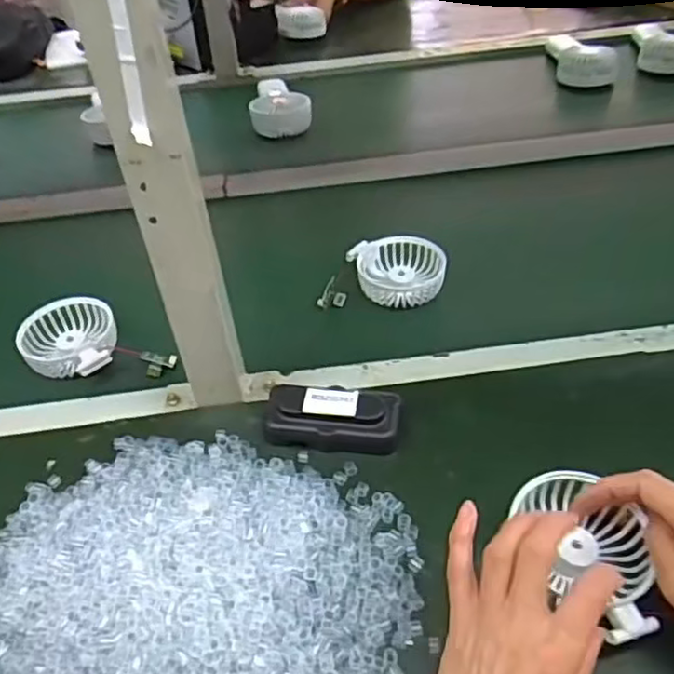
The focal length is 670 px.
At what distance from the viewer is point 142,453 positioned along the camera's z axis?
0.523m

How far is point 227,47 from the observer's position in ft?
3.676

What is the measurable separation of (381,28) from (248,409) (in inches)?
39.15

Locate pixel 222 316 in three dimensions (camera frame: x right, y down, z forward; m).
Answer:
(-0.087, -0.015, 0.508)

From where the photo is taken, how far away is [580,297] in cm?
79.2

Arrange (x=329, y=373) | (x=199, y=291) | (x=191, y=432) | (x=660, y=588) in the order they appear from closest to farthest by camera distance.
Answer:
1. (x=660, y=588)
2. (x=199, y=291)
3. (x=191, y=432)
4. (x=329, y=373)

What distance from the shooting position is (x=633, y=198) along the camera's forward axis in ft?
2.935

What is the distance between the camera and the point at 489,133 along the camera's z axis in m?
1.060

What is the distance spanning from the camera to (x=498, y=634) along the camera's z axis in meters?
0.354

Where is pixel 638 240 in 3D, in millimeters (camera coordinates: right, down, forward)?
(393, -126, 881)

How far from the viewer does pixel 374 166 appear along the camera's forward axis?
904 millimetres

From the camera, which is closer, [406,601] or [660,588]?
[660,588]

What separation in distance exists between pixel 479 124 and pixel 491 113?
0.078 feet

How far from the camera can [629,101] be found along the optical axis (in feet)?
3.450

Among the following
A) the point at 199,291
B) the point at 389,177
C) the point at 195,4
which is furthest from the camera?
the point at 195,4

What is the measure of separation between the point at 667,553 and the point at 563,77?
876mm

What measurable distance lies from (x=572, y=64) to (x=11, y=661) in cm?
105.7

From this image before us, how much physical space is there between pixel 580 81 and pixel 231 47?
0.565 m

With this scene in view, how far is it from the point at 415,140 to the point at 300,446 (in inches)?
29.83

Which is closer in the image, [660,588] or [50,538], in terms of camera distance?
[660,588]

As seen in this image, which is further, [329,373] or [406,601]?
[329,373]

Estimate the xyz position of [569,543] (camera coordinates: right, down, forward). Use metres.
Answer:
(0.149, 0.133, 0.433)

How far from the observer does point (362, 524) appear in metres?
0.470
